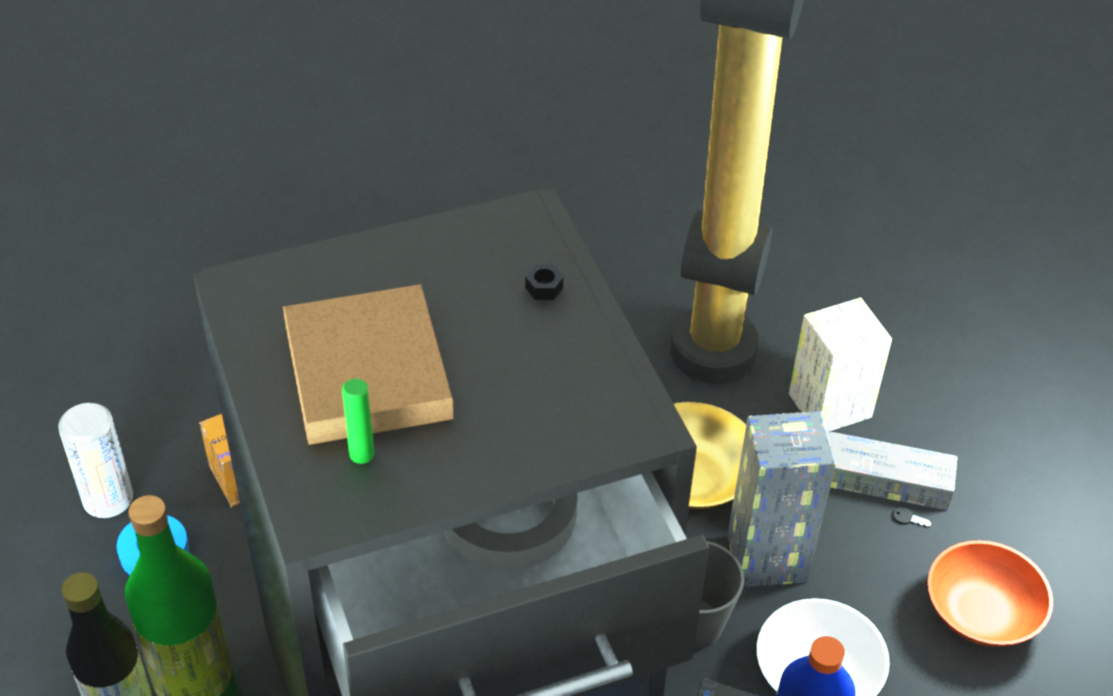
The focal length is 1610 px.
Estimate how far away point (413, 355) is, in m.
1.169
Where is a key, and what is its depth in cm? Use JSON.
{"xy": [909, 517], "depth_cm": 173.5}
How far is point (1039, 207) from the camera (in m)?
2.081
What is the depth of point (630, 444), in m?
1.147
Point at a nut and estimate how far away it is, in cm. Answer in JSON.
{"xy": [544, 289], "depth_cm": 123.3}
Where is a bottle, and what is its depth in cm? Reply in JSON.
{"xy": [100, 644], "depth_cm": 141.8}
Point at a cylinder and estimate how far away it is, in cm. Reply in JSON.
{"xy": [358, 420], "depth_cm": 109.4}
